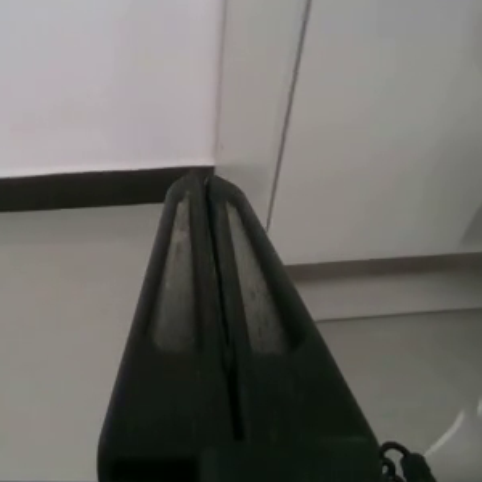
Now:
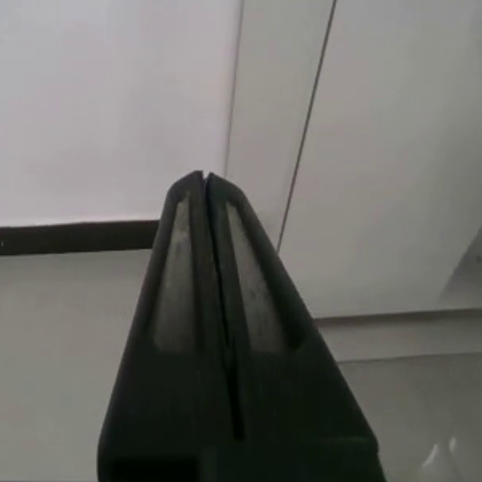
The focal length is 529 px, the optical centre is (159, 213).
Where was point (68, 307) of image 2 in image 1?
[46, 266]
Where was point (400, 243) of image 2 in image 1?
[423, 164]
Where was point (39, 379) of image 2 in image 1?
[12, 344]
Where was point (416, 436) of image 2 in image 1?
[441, 399]
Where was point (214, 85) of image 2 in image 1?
[204, 4]
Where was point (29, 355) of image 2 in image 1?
[1, 318]
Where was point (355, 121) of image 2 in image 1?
out of view
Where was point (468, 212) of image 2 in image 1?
out of view
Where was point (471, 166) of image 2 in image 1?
out of view
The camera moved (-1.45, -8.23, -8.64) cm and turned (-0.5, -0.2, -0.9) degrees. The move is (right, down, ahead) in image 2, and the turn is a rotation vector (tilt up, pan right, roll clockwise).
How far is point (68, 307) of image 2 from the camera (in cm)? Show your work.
In image 1: (46, 266)
Lens distortion: small
With the camera's turn undone = (46, 266) rotated by (0.5, 0.2, 0.9) degrees = (47, 260)
Shift in y = 260 - 307 = -47 px
Pixels from centre = 260 - 213 = 47 px
Depth = (focal length · move down - pixels from centre · move ahead) / shift = (529 · (-8.23) - 47 · (-8.64)) / (-47) = (-4353.67 - (-406.08)) / (-47) = -3947.59 / (-47) = 84.0 cm
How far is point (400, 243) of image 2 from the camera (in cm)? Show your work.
In image 1: (423, 164)
Lens distortion: small
With the camera's turn undone = (423, 164) rotated by (0.5, 0.2, 0.9) degrees = (426, 163)
Shift in y = 163 - 243 = -80 px
Pixels from centre = 163 - 213 = -50 px
Depth = (focal length · move down - pixels from centre · move ahead) / shift = (529 · (-8.23) - (-50) · (-8.64)) / (-80) = (-4353.67 - 432) / (-80) = -4785.67 / (-80) = 59.8 cm
